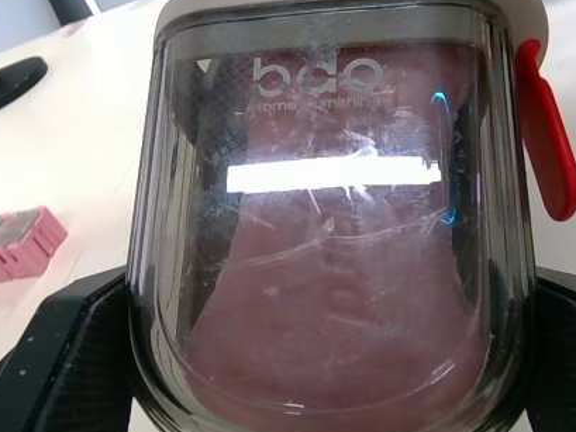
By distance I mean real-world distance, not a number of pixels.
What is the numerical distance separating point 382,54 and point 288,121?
1.9 centimetres

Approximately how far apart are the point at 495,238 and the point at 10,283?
250 mm

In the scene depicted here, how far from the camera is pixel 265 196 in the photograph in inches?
3.54

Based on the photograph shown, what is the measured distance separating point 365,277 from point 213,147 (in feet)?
0.112

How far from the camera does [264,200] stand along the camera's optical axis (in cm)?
9.0

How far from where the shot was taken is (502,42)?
0.095 metres

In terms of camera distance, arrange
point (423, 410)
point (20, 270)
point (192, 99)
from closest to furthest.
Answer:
point (423, 410), point (192, 99), point (20, 270)

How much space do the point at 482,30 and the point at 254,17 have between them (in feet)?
0.126

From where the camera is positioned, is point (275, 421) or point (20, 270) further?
point (20, 270)

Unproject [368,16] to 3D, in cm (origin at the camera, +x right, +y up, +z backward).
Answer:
(1.3, 3.3, -9.4)

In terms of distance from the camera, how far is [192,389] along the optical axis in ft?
0.263

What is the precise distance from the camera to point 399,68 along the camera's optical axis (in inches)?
3.61

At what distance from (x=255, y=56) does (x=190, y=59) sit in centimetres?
1.2

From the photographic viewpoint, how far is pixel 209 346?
8.2cm

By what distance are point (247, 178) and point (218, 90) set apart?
0.017 metres

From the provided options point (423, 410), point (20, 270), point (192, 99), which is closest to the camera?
point (423, 410)

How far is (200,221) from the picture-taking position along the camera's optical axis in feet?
0.297

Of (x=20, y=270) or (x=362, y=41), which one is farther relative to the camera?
(x=20, y=270)

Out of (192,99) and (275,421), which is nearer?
(275,421)

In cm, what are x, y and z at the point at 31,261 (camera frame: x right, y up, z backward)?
(-12.3, -2.1, -26.0)

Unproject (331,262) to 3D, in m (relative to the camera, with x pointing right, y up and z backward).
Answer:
(0.007, -0.007, -0.085)

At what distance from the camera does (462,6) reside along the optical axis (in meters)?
0.094

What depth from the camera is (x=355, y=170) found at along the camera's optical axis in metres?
0.089
